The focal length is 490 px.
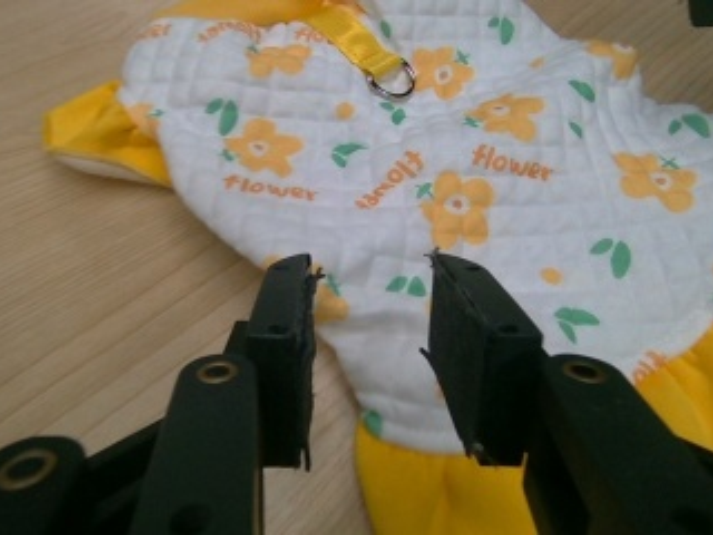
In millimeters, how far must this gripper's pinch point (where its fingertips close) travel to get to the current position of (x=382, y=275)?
42

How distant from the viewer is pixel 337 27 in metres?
0.214

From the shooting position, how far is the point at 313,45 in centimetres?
20.6

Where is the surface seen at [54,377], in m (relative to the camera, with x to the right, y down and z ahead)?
(-0.095, 0.035, 0.145)

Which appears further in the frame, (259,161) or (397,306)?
(259,161)

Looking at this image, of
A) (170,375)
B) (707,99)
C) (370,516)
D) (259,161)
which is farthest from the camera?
(707,99)

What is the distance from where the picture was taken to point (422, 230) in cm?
16.6

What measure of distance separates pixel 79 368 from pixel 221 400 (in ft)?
0.363

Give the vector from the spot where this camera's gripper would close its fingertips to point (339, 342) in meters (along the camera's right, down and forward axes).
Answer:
(-0.007, 0.015, 0.034)

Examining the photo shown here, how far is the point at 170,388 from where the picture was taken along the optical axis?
14.6cm

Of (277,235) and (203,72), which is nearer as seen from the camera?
(277,235)

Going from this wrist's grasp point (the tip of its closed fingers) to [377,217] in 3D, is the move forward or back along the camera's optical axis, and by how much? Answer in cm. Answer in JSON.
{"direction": "forward", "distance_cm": 5.1}

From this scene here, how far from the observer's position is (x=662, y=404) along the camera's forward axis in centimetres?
14.6

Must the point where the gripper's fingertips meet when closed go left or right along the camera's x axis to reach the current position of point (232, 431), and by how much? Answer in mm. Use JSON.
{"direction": "left", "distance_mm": 17}

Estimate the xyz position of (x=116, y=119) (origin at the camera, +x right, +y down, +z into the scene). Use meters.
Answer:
(-0.094, -0.058, 0.183)

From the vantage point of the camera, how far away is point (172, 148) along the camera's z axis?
6.75 inches

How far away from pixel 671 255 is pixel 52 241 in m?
0.218

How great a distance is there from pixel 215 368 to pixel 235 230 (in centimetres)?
8.8

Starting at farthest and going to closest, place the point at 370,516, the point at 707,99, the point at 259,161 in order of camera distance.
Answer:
the point at 707,99, the point at 259,161, the point at 370,516

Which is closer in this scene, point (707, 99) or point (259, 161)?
point (259, 161)

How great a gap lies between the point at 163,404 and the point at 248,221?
62mm

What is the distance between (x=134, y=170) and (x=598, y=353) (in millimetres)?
172

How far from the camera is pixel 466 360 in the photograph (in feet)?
0.274

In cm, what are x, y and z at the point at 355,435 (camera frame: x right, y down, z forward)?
(-0.1, 4.9, 14.1)

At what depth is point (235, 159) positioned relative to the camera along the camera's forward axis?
175 millimetres

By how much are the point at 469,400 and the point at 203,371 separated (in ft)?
0.144

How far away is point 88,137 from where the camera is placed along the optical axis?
0.588ft
